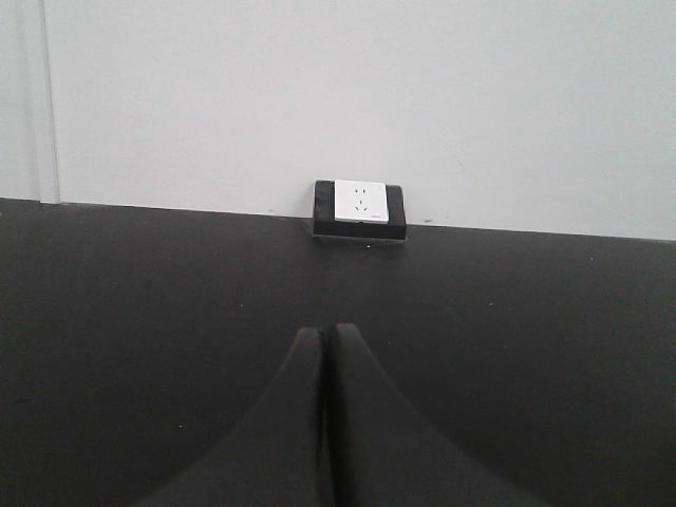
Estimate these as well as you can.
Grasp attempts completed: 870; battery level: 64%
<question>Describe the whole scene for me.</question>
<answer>A mostly bare, dark surface stretches back to a plain white wall. A white power outlet in a dark housing sits at the back, and the tips of a dark gripper reach in from the bottom.</answer>
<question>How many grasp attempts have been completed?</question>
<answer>870 grasp attempts</answer>
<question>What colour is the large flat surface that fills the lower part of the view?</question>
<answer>The large flat surface is black.</answer>
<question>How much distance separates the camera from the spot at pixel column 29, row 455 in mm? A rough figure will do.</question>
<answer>347</answer>
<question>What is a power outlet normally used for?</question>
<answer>It is used to plug in electrical devices so they can draw power.</answer>
